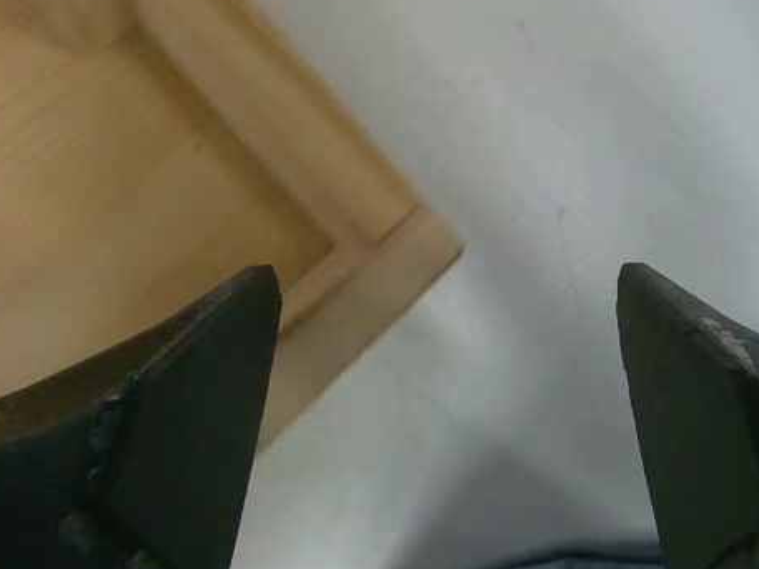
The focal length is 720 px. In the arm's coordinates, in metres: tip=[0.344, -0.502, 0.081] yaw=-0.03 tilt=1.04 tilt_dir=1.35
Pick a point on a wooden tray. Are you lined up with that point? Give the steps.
Wooden tray: pixel (5, 190)
Where the gripper would land if lowered vertically: (386, 279)
Error right in the image ≈ -0.095 m
Error up in the image ≈ 0.021 m
Image right, in the arm's axes = (cos(yaw), sin(yaw)) = (cos(-0.03), sin(-0.03)) = (1.000, -0.030)
Image up, in the arm's axes = (-sin(yaw), cos(yaw)) = (0.030, 1.000)
Move = error right × image right + error up × image up = -0.095 × (1.000, -0.030) + 0.021 × (0.030, 1.000) = (-0.094, 0.024) m
Target = tip + move = (0.344, -0.502) + (-0.094, 0.024) = (0.250, -0.478) m
Length of the move = √((-0.094)² + 0.024²) = 0.097 m
Lined up (within 0.02 m)? 0.097 ≥ 0.02, so no
